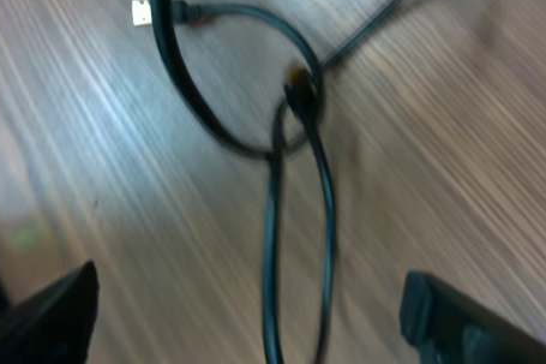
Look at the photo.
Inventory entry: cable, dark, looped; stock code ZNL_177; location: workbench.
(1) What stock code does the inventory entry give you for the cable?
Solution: The stock code for the cable is ZNL_177.
(2) From fingertips to the knot seen at x=301, y=93, what's the distance? Tell me briefly.
Solution: About 135 mm from the knot seen at x=301, y=93.
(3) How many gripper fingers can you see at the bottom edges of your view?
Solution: Two
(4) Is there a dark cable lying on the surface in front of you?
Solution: Yes
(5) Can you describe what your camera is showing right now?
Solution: A dark cable, looped and crossing over itself, lies on a brown wood-grain surface, with dark gripper fingers at the lower corners of the view.
